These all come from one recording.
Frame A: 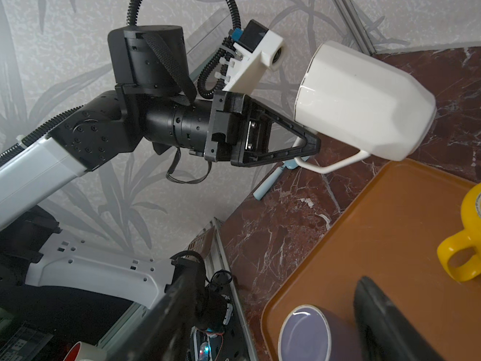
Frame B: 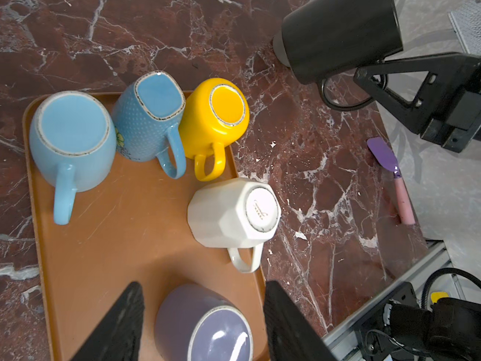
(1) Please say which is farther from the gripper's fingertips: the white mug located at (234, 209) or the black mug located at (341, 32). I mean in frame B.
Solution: the black mug
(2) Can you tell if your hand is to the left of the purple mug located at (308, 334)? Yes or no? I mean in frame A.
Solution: yes
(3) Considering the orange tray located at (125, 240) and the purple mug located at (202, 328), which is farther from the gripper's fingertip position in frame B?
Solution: the orange tray
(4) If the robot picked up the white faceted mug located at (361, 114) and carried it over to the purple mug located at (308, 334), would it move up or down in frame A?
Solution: down
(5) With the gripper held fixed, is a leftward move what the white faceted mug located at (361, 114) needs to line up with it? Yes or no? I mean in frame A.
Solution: yes
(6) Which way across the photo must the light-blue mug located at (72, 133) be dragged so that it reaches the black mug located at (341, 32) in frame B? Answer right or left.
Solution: right
